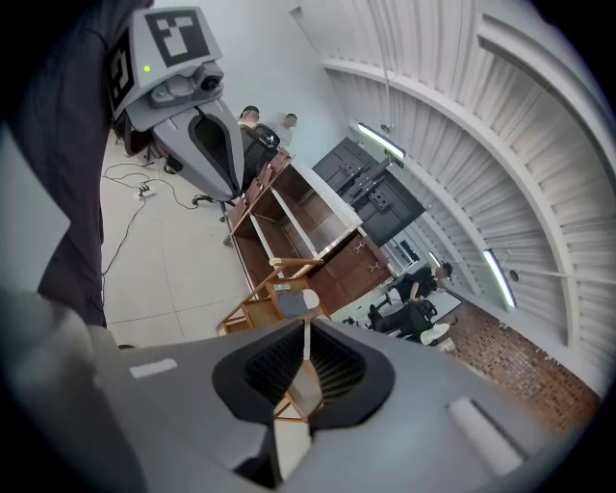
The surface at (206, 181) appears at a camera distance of 11.3 centimeters.
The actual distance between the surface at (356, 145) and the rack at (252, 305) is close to 181.9 centimeters.
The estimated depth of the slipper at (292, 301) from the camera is 54.0 centimeters.
